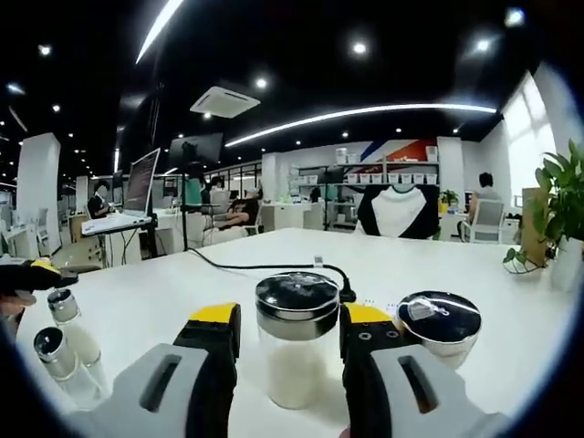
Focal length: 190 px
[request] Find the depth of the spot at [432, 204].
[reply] 2.3 feet.
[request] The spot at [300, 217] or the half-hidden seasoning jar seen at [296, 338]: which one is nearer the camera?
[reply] The half-hidden seasoning jar seen at [296, 338].
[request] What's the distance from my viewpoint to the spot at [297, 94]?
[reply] 9.9 feet.
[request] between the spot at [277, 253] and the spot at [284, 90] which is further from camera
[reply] The spot at [284, 90].
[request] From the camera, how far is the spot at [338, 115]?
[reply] 10.6 feet.
